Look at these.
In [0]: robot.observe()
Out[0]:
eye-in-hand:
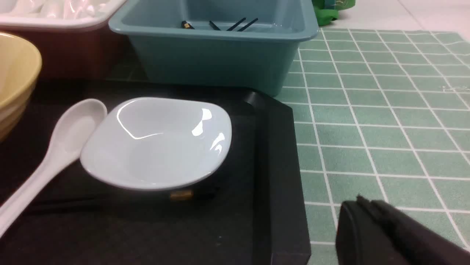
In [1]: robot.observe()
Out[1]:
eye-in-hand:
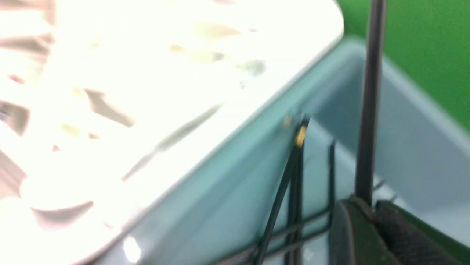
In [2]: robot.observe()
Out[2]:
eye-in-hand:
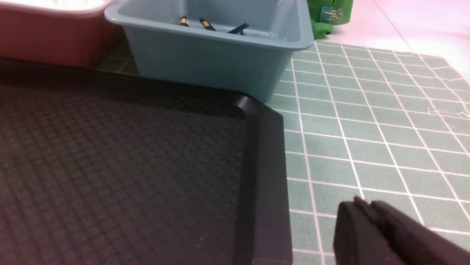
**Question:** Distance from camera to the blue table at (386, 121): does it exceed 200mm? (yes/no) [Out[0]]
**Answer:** Yes

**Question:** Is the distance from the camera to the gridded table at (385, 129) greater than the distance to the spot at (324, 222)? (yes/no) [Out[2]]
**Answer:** Yes

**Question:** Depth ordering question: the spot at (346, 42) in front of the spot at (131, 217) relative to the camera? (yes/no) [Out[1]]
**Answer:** No

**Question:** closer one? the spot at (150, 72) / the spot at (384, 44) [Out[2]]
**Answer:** The spot at (150, 72)

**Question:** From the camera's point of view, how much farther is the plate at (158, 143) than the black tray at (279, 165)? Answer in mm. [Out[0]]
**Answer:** 49mm

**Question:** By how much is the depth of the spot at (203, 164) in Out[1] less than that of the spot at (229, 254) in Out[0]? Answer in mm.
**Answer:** 73mm

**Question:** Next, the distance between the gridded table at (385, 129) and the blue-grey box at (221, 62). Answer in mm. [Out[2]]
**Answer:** 219mm

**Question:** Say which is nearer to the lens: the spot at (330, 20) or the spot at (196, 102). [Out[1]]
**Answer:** The spot at (196, 102)

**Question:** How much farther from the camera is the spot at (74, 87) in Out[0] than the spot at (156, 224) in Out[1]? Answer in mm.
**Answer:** 258mm

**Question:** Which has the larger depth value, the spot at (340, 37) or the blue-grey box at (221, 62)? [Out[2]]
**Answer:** The spot at (340, 37)

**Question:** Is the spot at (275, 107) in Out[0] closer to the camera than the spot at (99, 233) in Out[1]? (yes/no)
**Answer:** No

